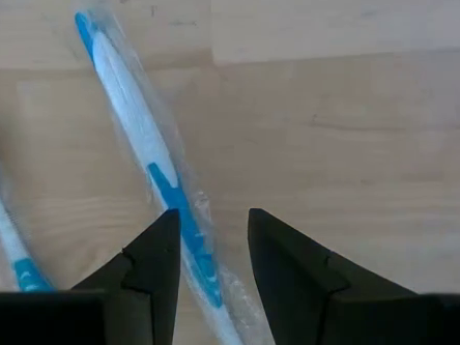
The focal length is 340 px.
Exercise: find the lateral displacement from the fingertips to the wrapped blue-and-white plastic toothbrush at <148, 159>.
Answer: My estimate is 23 mm to the left.
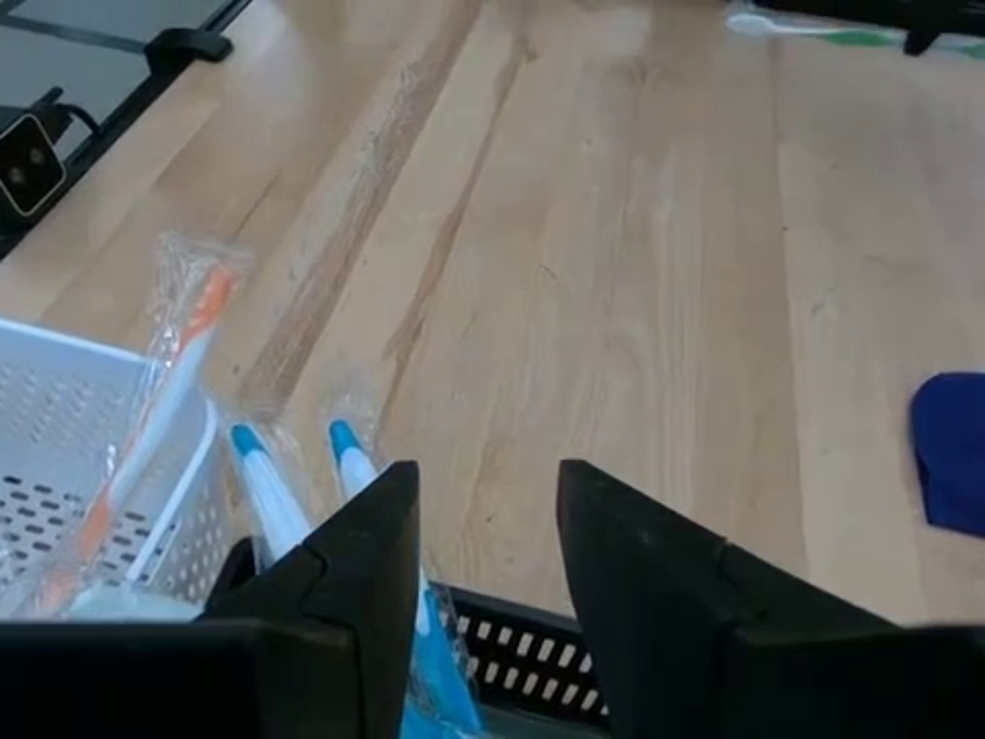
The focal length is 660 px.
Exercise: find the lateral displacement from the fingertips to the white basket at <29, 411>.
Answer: My estimate is 159 mm to the left.
